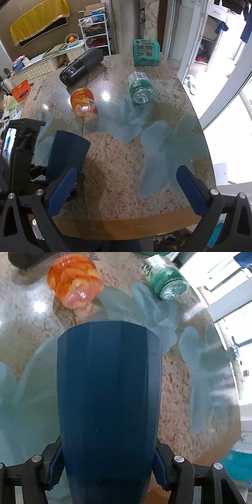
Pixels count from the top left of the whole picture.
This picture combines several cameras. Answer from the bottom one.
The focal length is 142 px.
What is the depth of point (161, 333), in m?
0.191
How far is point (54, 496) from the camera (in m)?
0.130
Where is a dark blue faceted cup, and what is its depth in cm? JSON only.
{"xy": [109, 403], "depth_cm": 6.3}
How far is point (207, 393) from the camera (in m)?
0.205
